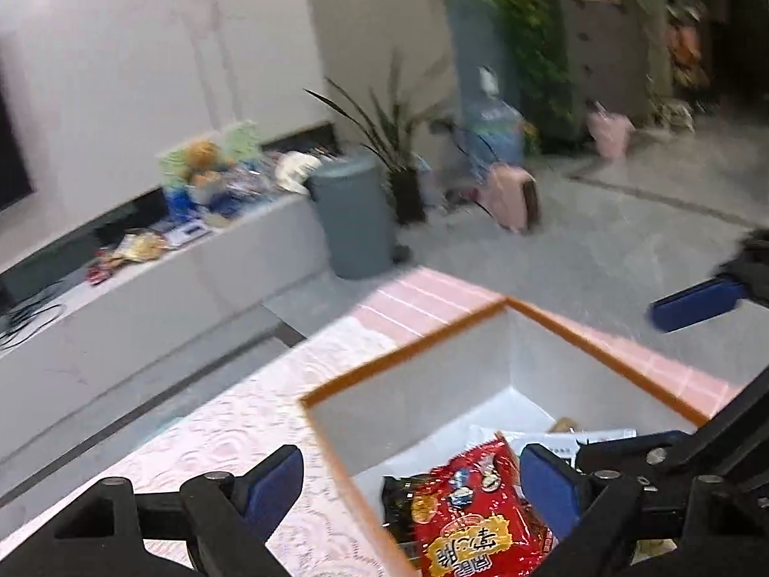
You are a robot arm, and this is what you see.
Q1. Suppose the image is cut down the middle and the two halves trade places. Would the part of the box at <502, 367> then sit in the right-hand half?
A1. No

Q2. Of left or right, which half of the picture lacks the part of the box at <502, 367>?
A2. Left

